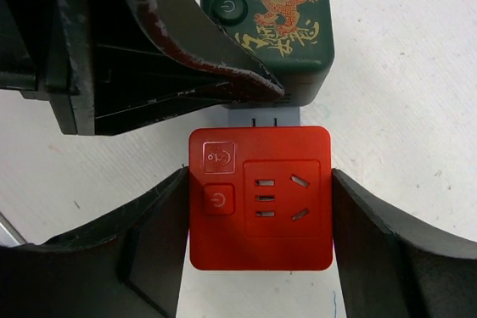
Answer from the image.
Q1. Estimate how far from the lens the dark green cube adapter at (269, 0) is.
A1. 13.7 centimeters

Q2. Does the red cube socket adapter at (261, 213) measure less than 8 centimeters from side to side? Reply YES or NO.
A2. YES

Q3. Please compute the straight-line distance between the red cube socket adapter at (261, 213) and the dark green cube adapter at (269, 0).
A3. 8.7 centimeters

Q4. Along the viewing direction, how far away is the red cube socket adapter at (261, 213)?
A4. 13.3 centimeters

